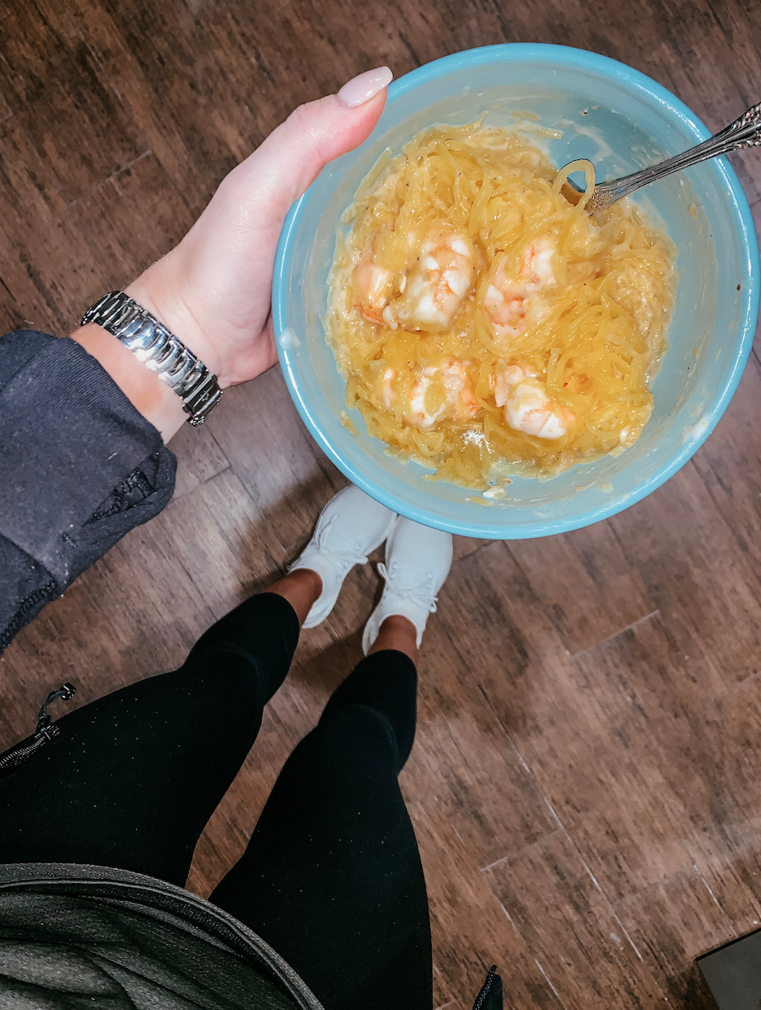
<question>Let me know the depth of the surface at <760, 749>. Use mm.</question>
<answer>Maybe 403 millimetres.</answer>
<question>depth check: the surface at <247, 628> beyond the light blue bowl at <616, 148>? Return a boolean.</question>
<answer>True</answer>
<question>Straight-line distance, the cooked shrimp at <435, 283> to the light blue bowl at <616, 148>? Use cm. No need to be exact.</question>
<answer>It's about 8 centimetres.</answer>
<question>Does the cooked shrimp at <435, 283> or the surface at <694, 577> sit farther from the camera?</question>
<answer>It would be the surface at <694, 577>.</answer>
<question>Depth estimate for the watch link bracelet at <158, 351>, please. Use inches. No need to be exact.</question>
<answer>Approximately 11 inches.</answer>
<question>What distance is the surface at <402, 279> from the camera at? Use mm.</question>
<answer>About 286 millimetres.</answer>
